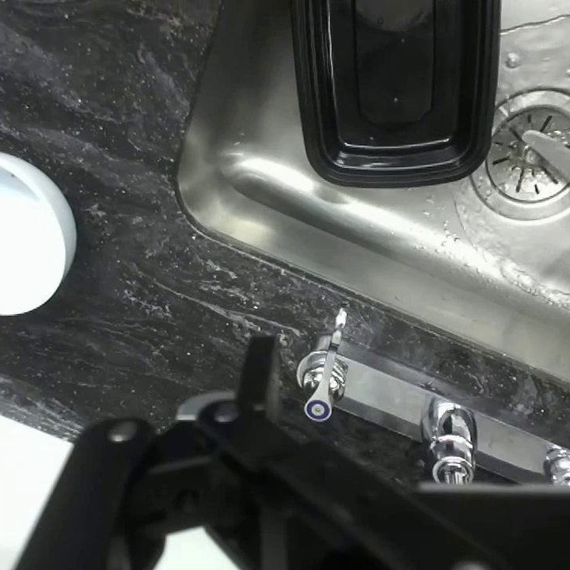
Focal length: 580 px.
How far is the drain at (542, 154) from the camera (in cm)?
49.3
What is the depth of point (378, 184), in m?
0.486
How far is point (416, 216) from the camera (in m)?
0.540
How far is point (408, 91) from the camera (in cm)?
49.4
